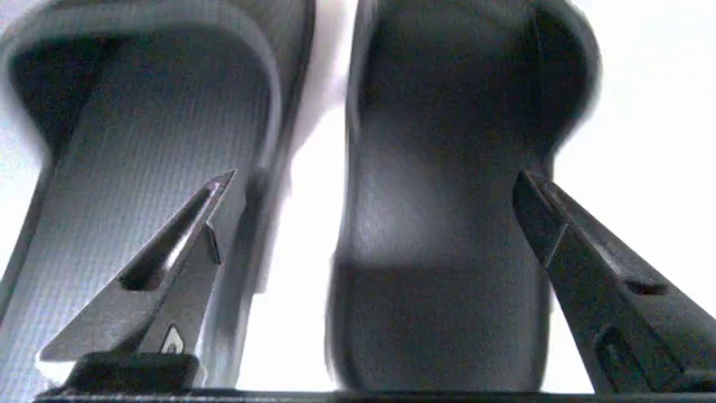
is the spot at pixel (339,90) behind the spot at pixel (160,174) depth-wise
Answer:
yes
